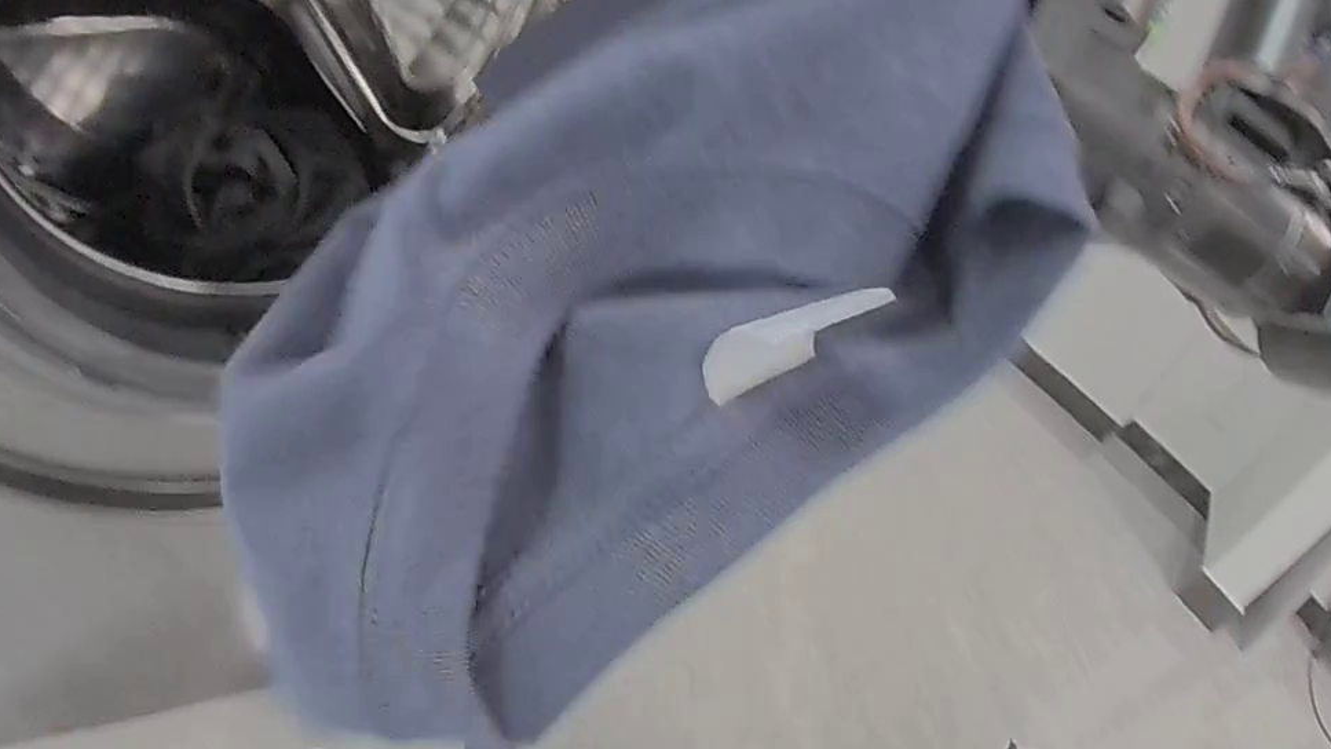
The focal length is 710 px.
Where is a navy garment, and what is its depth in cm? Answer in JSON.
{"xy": [658, 288], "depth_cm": 14.8}
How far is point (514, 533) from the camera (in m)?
0.15
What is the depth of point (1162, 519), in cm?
187.8
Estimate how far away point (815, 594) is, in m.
0.89
